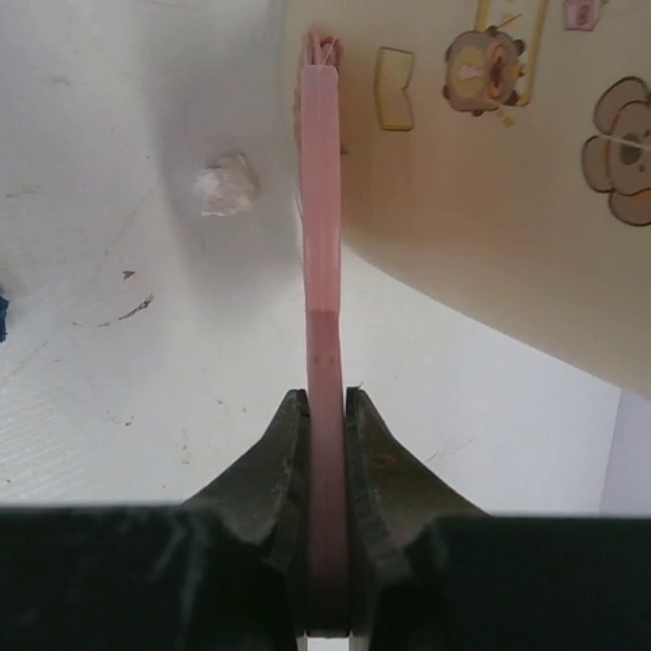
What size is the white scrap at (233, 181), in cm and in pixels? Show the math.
Actual span ≈ 2.9 cm
Edges: (196, 194), (255, 175)
Span in pixels = √((255 − 196)² + (194 − 175)²) = 62 px
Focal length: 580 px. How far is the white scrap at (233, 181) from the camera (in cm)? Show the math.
Depth = focal length × actual span / span in pixels = 580 × 2.9 / 62 = 27.1 cm
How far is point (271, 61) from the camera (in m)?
0.250
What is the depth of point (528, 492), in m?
0.559
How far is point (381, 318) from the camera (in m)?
0.347
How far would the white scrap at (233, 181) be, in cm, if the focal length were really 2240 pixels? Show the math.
Depth = focal length × actual span / span in pixels = 2240 × 2.9 / 62 = 104.8 cm
